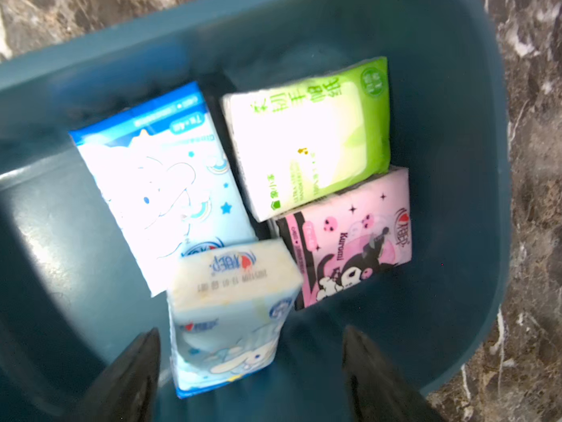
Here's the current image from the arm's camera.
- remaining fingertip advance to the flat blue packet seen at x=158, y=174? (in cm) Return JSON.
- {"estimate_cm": 3.7}
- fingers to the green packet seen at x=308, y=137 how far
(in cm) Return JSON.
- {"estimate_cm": 7.7}
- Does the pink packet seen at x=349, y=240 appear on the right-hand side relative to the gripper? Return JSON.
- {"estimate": true}
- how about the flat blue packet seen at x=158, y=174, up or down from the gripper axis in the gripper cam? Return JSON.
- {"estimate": "up"}
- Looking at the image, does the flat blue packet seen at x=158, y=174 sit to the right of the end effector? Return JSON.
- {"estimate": false}
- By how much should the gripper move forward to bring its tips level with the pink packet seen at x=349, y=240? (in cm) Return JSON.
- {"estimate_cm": 4.4}
